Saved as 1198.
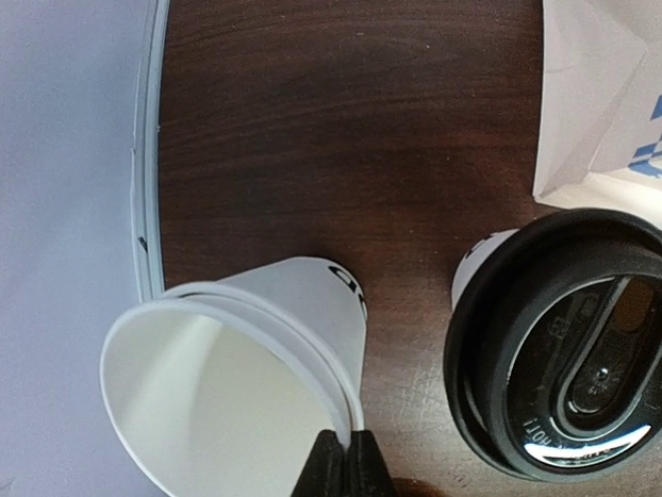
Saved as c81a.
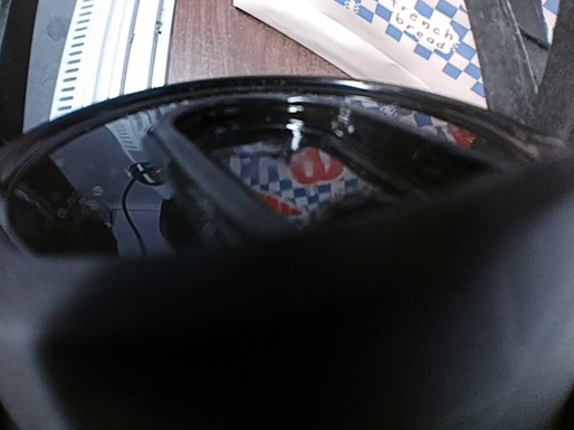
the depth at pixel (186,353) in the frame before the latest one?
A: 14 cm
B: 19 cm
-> A
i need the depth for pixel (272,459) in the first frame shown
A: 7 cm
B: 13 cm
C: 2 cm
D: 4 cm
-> B
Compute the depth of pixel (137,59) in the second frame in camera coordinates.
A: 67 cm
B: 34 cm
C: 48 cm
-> B
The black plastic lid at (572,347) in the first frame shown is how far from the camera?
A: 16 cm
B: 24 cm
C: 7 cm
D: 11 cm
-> C
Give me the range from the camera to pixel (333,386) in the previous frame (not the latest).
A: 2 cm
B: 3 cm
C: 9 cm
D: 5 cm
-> C
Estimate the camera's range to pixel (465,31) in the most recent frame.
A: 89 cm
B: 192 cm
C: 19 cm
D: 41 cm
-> C
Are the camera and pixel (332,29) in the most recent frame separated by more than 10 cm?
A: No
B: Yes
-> B
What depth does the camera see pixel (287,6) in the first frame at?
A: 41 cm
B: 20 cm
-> B
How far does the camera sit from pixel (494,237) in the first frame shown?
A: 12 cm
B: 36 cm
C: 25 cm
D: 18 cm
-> D
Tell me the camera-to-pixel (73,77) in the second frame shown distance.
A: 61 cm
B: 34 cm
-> B
